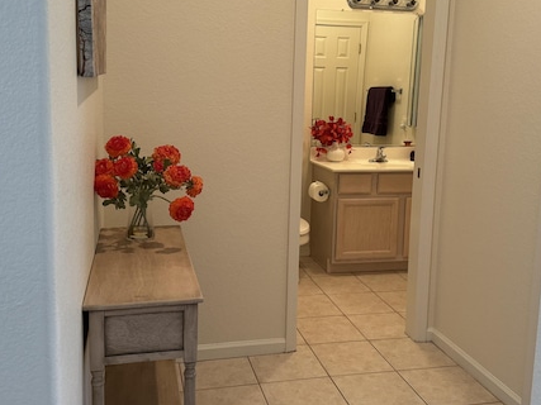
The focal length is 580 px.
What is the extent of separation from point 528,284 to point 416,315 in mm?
886

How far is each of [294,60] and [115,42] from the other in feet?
2.83

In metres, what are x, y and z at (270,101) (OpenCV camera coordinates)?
(0.00, -0.50, 2.88)

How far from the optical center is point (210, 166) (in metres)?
2.88

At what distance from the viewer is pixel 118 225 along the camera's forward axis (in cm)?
286

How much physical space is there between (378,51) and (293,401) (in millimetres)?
3024

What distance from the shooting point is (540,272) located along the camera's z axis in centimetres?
243

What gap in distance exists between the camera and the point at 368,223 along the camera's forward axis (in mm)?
4357

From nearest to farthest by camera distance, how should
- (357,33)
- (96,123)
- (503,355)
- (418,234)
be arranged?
(96,123) → (503,355) → (418,234) → (357,33)

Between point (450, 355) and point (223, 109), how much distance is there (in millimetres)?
1755

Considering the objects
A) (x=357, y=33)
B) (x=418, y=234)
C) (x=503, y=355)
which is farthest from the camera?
(x=357, y=33)

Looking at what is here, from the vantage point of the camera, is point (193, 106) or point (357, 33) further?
point (357, 33)

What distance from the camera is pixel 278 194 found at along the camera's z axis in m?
2.99

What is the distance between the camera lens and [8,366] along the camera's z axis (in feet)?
3.84

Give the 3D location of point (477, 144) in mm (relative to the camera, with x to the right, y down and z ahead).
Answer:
(1008, -283, 2834)

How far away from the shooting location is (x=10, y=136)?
108cm

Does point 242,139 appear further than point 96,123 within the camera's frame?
Yes

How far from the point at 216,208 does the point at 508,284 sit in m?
1.41

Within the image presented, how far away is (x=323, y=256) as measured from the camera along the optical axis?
4.54 meters

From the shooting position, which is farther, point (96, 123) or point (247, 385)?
point (247, 385)

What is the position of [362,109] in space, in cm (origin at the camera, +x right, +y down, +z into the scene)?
(76, -77, 476)

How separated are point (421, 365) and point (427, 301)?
0.38m

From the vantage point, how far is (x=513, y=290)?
2.62 meters
